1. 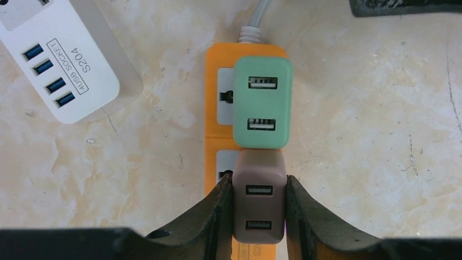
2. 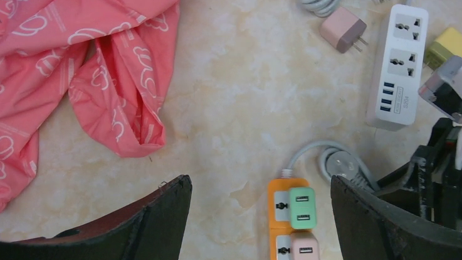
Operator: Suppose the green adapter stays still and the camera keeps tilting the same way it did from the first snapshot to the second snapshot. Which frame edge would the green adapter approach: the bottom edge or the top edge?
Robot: The bottom edge
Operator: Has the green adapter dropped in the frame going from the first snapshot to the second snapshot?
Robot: Yes
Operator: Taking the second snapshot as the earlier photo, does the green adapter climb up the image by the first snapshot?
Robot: Yes
